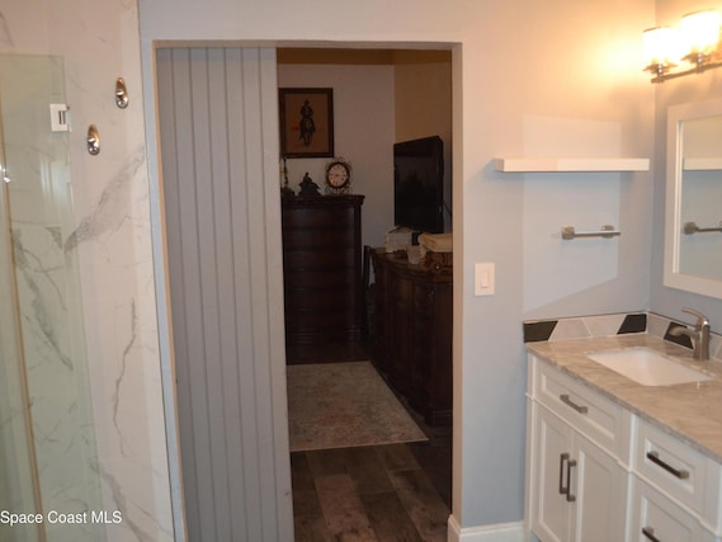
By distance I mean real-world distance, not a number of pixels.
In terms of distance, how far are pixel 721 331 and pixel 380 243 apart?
4.39m

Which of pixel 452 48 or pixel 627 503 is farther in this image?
pixel 452 48

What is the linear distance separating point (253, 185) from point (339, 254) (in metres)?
3.55

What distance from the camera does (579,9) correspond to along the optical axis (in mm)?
2523

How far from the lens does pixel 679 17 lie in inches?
96.8

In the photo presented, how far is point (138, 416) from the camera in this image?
2349 mm

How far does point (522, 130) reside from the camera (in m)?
2.54

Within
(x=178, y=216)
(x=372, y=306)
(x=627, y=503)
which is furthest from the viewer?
(x=372, y=306)

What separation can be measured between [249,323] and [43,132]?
980mm

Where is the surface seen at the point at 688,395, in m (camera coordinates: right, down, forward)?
(0.99, 0.38, 2.01)

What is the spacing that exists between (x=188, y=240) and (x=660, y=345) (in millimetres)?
1843

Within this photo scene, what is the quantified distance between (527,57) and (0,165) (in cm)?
187

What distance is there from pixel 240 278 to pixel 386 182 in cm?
415

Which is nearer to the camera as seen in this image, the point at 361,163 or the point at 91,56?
the point at 91,56

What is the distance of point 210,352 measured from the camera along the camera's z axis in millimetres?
2550

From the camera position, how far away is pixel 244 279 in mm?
2535

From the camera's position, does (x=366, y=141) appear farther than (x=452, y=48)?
Yes

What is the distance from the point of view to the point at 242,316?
8.38 ft

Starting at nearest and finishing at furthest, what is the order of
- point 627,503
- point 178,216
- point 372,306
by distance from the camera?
point 627,503 → point 178,216 → point 372,306

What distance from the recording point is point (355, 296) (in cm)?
613

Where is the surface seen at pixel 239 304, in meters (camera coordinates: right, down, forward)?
(-0.47, 0.13, 2.54)

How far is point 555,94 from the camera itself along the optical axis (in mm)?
2550

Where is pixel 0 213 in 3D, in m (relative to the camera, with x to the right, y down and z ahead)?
(-1.12, -0.18, 2.05)
